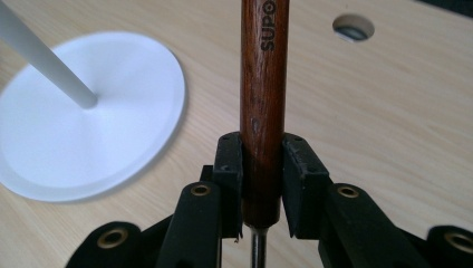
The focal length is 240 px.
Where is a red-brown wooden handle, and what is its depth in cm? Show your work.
Location: (264, 13)
Opposite edges: (241, 112), (284, 114)
Span in the image = sqrt((284 - 241)^2 + (114 - 112)^2) = 43 px
Real span ≈ 1.5 cm
Distance = focal length * real span / span in the image = 240 * 1.5 / 43 = 8.4 cm
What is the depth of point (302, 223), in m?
0.075
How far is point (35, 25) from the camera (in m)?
0.339
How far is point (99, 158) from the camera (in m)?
0.232
